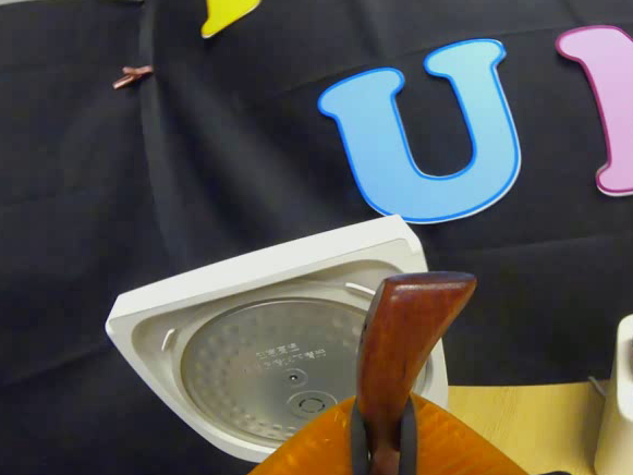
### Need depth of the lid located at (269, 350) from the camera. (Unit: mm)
241 millimetres

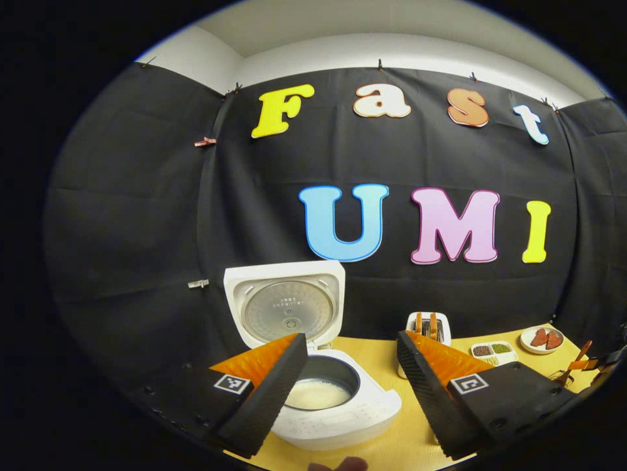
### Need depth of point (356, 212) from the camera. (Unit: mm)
734 millimetres

